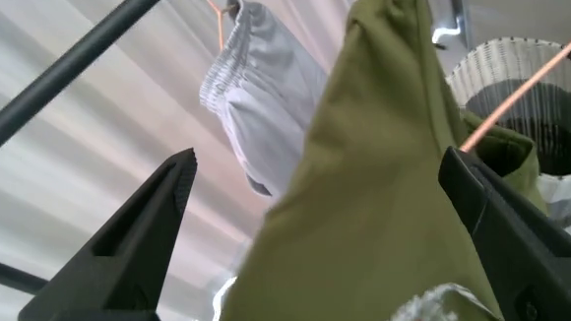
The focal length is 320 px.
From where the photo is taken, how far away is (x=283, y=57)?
58.2 centimetres

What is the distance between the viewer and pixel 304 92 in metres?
0.609

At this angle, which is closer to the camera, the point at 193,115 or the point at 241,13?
the point at 241,13

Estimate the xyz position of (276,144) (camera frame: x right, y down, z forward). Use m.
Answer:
(-0.013, -0.022, 0.444)

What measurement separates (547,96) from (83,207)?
1.466 meters

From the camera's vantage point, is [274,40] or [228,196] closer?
[274,40]

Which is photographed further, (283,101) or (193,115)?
(193,115)

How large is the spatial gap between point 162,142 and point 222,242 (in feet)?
1.761

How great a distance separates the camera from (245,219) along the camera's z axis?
4.766ft

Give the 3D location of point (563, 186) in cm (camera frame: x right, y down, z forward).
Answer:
(58.3, 5.4, 64.9)

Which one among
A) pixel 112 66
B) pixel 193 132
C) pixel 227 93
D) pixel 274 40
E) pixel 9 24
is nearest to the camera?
pixel 227 93

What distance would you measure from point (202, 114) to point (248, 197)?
1.423 ft

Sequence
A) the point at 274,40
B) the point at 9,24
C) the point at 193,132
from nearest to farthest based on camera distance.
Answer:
1. the point at 274,40
2. the point at 9,24
3. the point at 193,132

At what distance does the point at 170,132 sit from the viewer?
3.747 feet

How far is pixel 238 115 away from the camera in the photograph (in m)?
0.412

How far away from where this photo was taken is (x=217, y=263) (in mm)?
1444

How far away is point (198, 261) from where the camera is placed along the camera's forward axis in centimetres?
138.5

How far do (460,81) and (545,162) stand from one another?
1.358 ft

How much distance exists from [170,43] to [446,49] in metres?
1.495

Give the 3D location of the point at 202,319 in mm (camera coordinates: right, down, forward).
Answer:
(-382, 732, 1453)

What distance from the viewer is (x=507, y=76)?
94.7 cm

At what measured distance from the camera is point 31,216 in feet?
3.198

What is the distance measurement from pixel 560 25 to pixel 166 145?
171.1 cm
